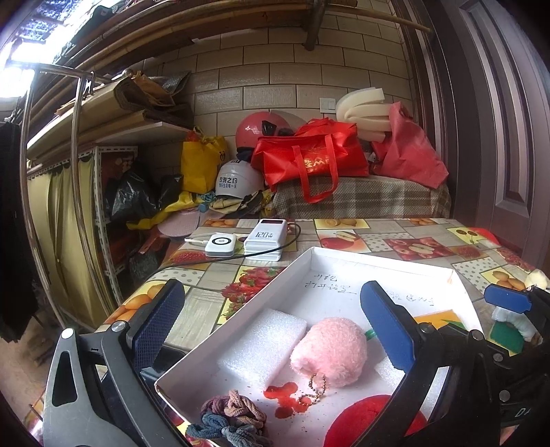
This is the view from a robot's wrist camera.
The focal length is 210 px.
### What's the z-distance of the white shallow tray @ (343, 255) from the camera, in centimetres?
The camera is 31.9 cm from the white shallow tray @ (343, 255).

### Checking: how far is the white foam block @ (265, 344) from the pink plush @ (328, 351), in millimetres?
Close to 63 mm.

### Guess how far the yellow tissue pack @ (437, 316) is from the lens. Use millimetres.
Close to 160 mm.

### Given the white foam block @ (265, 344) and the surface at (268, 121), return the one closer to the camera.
That would be the white foam block @ (265, 344).

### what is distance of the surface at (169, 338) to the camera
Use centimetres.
The surface at (169, 338) sits about 19.1 cm away.

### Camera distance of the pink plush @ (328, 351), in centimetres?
I'd estimate 13.6 cm.

